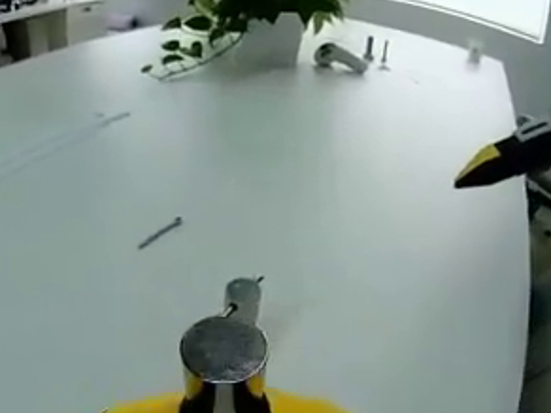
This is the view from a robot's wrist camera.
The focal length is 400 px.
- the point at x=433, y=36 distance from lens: 2074 millimeters
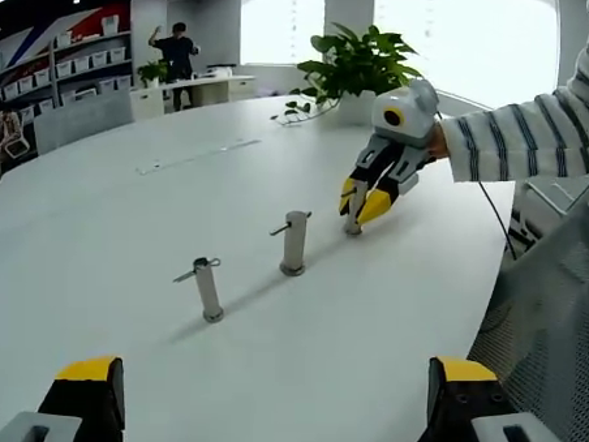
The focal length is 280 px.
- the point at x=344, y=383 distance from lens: 182 millimeters
